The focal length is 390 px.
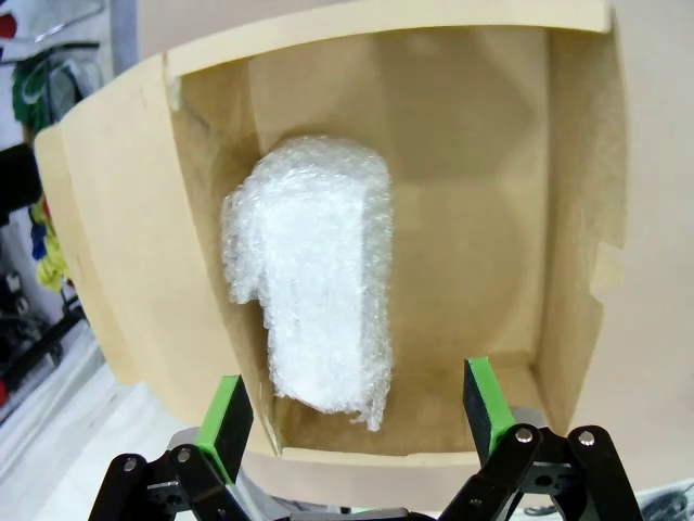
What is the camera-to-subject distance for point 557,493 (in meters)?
0.087

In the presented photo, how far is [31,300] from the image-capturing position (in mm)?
1643

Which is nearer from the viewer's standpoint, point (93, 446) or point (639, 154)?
point (639, 154)

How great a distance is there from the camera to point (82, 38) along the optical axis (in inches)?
41.28

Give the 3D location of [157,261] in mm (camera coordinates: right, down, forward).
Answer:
(-104, -3, 196)

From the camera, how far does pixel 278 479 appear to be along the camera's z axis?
15.59 inches

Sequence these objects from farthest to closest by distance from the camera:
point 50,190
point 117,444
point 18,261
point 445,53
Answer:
1. point 18,261
2. point 117,444
3. point 50,190
4. point 445,53

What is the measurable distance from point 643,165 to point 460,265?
0.470 feet

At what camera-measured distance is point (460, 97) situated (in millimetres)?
205

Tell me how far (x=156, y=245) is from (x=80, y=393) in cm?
147.1

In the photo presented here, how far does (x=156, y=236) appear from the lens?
0.187 meters

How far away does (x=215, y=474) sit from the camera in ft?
0.282

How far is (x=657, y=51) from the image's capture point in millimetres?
164

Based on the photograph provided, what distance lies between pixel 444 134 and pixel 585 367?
0.152 m

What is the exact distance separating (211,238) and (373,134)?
0.110m

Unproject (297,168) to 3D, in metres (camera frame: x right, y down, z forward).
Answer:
(-0.023, -0.043, 0.167)

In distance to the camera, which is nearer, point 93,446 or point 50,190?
point 50,190

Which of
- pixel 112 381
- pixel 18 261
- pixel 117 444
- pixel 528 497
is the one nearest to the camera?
pixel 528 497

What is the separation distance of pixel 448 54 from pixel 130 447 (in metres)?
1.516

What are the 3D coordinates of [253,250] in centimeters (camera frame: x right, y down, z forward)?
(-4.3, -0.7, 17.2)

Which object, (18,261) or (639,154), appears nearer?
(639,154)

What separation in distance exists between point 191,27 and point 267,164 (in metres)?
0.130

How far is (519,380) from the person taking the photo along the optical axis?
0.868ft
